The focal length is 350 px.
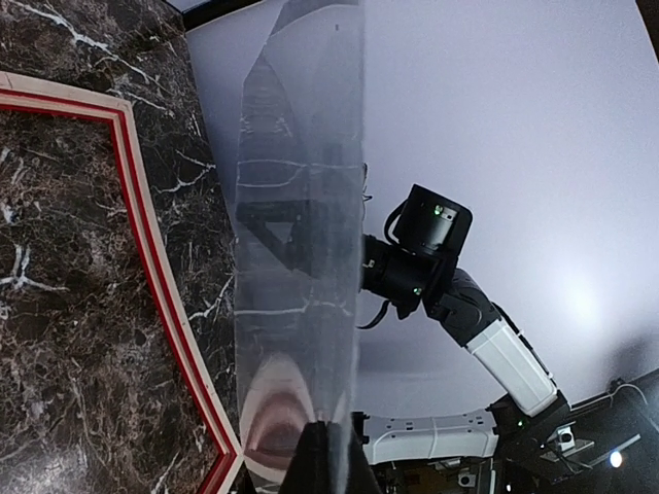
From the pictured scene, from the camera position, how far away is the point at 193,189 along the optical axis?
1.520 ft

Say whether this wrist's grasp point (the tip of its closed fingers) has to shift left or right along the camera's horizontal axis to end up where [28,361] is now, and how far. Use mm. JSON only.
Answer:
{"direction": "left", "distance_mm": 201}

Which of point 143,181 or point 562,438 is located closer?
point 143,181

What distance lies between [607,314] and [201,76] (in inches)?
38.01

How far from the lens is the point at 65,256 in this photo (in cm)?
23.1

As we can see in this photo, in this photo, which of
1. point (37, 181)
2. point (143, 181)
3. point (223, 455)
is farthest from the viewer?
point (223, 455)

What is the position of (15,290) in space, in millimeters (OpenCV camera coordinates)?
(-208, 29, 178)

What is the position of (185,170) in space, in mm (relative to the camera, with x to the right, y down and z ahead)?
(-185, -107, 454)

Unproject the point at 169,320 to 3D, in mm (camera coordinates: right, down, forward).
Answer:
(-157, 75, 339)

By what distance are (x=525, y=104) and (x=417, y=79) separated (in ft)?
0.68

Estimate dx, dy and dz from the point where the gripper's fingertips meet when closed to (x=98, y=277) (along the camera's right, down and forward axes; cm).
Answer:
(-19.4, -2.9, 17.1)

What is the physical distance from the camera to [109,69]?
0.31m

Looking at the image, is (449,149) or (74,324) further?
(449,149)

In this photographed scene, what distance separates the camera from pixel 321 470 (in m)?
0.07

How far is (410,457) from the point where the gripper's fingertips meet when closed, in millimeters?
427

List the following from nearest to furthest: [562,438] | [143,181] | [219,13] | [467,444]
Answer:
[143,181] → [467,444] → [219,13] → [562,438]

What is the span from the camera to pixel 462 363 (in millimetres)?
638

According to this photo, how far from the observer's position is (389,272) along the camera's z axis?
357 mm

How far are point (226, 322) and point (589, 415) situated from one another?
2.720 feet

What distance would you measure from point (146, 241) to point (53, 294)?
0.13 meters

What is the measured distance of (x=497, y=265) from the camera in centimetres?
59.5

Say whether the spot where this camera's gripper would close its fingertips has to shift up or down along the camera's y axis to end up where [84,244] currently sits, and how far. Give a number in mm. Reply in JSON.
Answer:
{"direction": "up", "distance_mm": 57}

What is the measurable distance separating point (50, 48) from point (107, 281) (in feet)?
0.75

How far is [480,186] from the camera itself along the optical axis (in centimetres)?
57.3

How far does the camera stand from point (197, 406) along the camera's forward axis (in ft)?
1.15

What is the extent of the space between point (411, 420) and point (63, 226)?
482 millimetres

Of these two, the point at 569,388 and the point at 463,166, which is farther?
the point at 569,388
